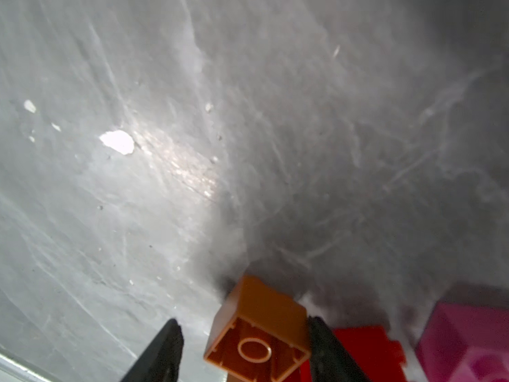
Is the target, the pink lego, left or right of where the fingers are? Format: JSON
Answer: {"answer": "right"}
